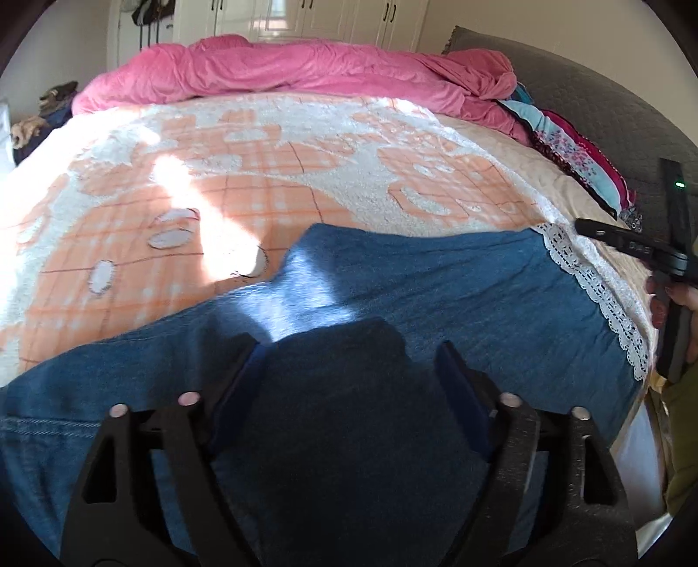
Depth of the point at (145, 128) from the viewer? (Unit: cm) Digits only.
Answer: 31.2
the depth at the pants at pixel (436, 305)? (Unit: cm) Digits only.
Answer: 14.9
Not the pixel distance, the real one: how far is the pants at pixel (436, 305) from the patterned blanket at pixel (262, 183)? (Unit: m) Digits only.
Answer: 0.183
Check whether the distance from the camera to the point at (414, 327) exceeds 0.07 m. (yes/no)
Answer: yes
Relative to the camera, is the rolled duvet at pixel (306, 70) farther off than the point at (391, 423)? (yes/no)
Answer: yes
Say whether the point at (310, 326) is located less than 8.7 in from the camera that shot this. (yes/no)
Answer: yes
